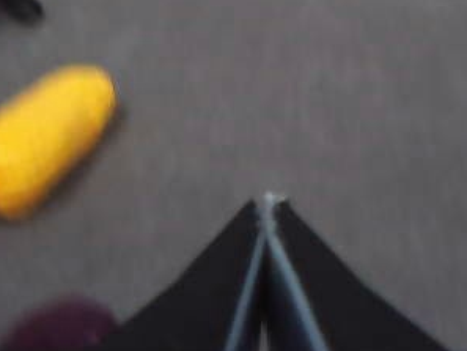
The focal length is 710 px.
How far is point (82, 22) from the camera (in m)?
0.605
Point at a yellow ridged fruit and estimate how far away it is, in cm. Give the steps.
Location: (19, 148)
Edge pixels: (3, 106), (68, 167)
Size in the image = √((68 − 3)² + (167 − 106)²) = 89 px
Actual size ≈ 4.8 cm
Depth = focal length × actual size / size in the image = 710 × 4.8 / 89 = 38.3 cm
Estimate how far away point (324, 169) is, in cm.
42.8
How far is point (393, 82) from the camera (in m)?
0.551
